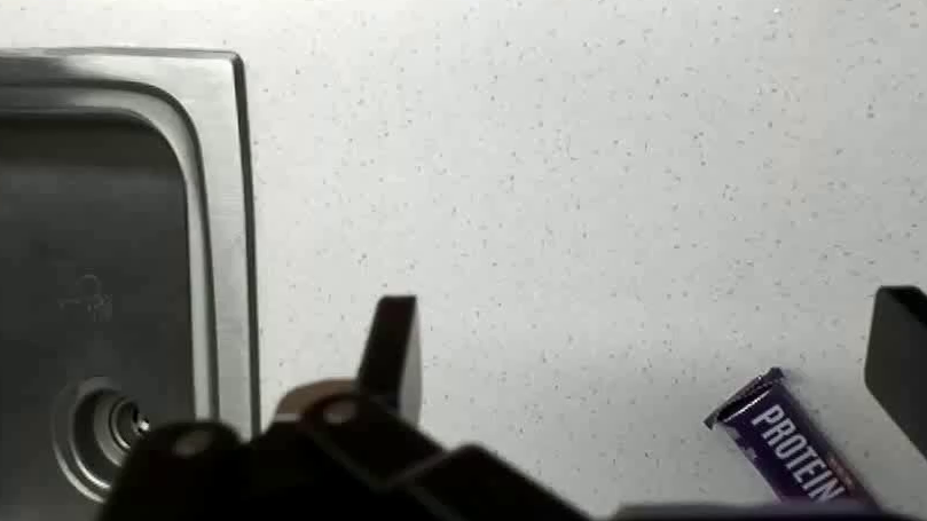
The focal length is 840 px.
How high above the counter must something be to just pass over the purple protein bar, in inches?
0.7 in
